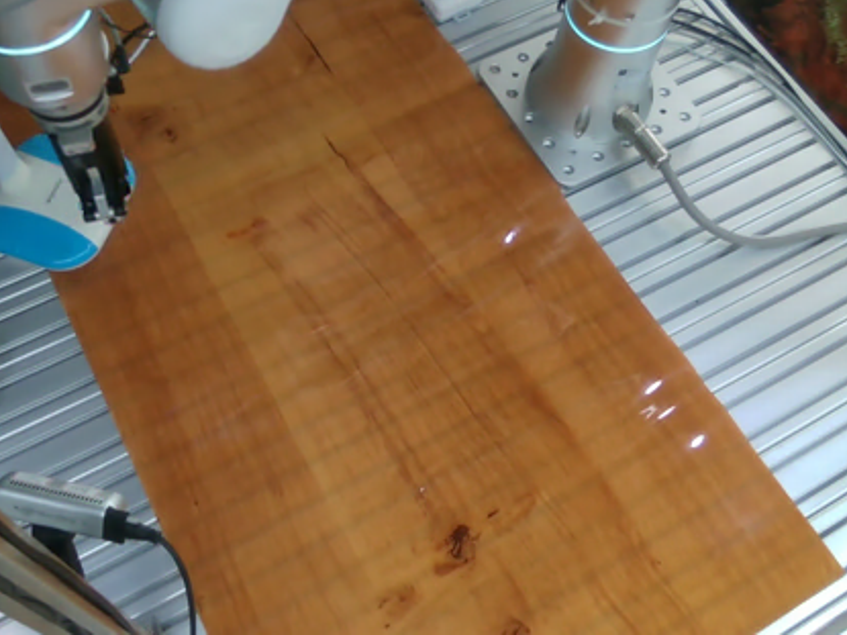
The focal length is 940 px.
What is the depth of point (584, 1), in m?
1.051
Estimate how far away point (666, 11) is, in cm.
103.7
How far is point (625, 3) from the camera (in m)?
1.016
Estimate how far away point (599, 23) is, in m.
1.056
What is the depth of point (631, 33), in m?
1.054
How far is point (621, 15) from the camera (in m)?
1.032
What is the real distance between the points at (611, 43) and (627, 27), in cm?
3.1
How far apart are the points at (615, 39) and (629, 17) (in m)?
0.038
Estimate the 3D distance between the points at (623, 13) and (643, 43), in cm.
6.1
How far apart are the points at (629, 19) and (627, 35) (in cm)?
2.6
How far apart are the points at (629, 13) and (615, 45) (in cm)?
5.3
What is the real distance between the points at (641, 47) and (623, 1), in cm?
8.3
